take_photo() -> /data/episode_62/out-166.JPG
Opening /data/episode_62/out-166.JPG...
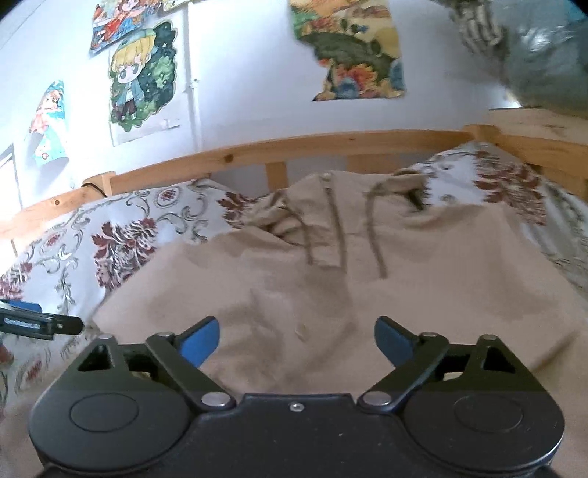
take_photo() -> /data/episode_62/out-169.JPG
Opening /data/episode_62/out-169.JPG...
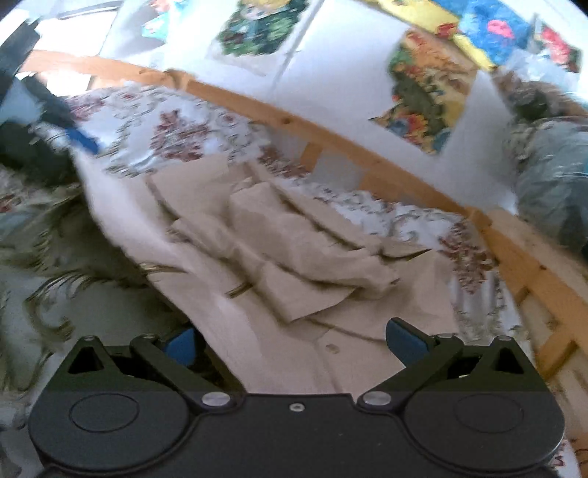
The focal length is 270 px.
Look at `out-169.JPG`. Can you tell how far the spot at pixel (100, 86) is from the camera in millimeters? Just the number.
491
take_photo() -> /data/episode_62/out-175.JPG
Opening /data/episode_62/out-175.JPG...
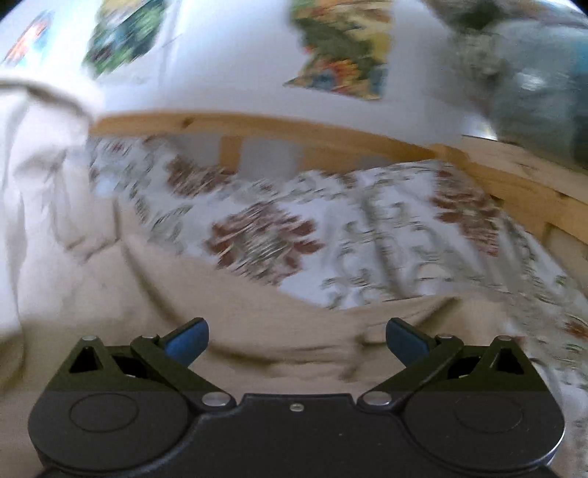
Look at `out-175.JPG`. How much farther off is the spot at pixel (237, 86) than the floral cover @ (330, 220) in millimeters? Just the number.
149
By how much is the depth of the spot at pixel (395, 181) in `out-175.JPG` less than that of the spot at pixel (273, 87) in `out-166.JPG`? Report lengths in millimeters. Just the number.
131
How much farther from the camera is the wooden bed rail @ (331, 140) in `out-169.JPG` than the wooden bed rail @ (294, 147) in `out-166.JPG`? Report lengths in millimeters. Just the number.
135
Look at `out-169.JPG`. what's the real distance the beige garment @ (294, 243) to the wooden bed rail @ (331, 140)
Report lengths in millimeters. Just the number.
477
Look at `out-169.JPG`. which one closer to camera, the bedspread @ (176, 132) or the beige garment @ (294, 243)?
beige garment
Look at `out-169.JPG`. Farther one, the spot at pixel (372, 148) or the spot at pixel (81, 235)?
spot at pixel (372, 148)
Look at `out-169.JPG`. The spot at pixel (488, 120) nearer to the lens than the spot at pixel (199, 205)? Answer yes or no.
No.
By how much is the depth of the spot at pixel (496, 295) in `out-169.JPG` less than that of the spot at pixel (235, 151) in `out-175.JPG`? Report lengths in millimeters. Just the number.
115
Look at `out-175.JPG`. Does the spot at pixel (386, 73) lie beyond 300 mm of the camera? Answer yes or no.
Yes.
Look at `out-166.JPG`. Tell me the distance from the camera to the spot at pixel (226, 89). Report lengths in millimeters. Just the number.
604
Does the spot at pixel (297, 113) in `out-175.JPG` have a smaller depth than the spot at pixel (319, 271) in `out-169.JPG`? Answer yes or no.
No.
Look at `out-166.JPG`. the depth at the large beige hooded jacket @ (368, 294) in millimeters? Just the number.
325
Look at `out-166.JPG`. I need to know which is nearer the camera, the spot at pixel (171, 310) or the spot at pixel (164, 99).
spot at pixel (171, 310)
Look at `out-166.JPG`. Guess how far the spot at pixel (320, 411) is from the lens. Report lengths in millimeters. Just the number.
52
